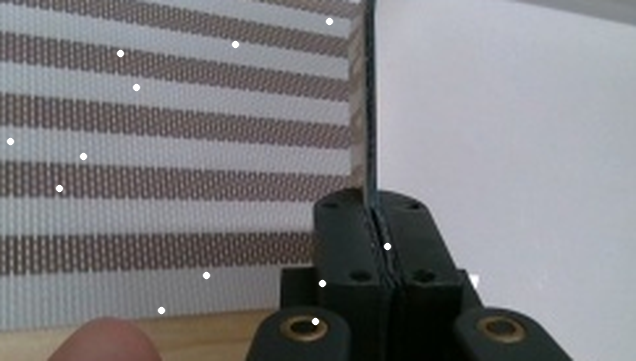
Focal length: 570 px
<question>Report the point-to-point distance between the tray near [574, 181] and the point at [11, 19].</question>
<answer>I'd say 177 millimeters.</answer>
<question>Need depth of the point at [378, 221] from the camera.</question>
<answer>Roughly 93 millimeters from the viewpoint.</answer>
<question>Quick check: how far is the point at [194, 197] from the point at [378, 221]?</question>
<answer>Around 105 millimeters.</answer>
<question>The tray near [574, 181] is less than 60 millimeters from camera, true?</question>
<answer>No.</answer>
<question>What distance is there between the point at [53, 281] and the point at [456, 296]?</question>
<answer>About 121 millimeters apart.</answer>
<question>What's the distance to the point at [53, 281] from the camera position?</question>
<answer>That's 154 millimeters.</answer>
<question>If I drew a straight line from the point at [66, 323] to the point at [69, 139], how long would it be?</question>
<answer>That's roughly 57 millimeters.</answer>
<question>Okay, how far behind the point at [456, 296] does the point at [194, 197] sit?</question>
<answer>Estimated 111 millimeters.</answer>
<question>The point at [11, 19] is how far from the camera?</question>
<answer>The camera is 183 millimeters from the point at [11, 19].</answer>
